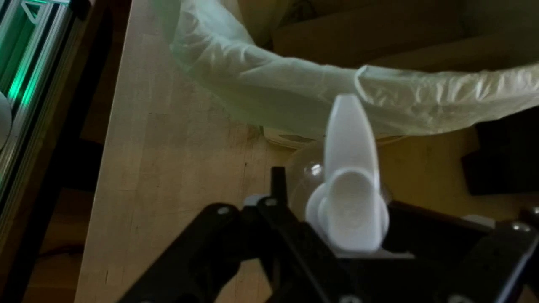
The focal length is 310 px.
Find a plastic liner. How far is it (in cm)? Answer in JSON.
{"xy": [303, 82], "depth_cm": 14.7}
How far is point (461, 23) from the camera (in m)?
0.276
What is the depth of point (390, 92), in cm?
14.8
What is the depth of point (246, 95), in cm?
16.0
